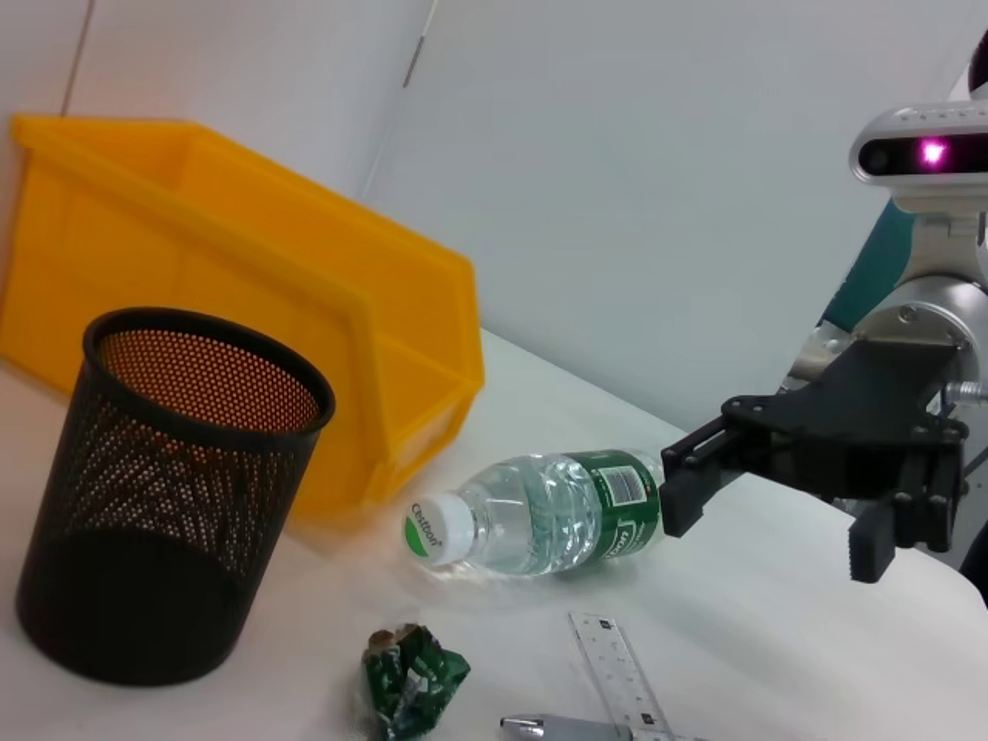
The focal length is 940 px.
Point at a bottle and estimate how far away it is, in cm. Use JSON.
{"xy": [534, 513], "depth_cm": 45.5}
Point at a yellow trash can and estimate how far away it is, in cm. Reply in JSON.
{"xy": [233, 294], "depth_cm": 40.7}
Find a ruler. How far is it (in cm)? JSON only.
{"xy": [619, 673], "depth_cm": 43.5}
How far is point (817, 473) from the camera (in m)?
0.341
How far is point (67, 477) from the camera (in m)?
0.299
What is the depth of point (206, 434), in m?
0.279
